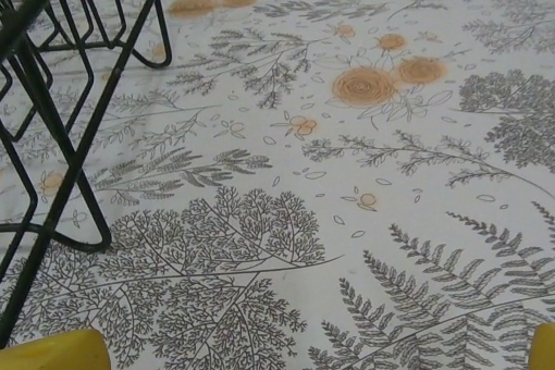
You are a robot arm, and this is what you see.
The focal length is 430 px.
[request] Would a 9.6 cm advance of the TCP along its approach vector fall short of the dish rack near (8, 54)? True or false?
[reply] false
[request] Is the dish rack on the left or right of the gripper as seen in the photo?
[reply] left
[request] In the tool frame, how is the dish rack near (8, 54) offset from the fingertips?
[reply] 8.0 cm left, then 5.6 cm up, then 4.3 cm forward
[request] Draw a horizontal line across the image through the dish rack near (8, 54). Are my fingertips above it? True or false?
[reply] false
